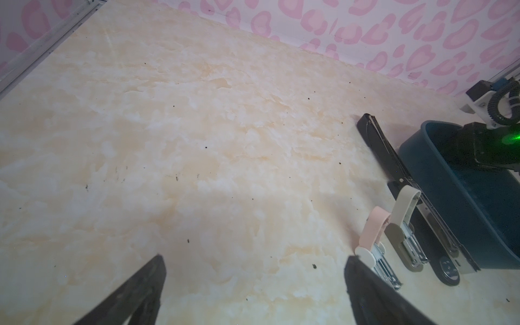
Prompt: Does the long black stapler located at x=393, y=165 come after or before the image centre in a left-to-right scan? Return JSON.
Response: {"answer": "after"}

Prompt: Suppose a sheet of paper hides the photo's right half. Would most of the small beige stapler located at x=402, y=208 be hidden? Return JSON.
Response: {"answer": "yes"}

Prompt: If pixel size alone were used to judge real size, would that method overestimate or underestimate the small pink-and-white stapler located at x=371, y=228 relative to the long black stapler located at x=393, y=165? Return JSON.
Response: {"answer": "overestimate"}

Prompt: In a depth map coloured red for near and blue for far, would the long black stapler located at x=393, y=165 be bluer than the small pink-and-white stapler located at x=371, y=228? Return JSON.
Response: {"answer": "yes"}

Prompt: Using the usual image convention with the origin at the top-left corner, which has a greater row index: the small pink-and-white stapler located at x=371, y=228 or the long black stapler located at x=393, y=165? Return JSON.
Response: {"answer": "the small pink-and-white stapler"}

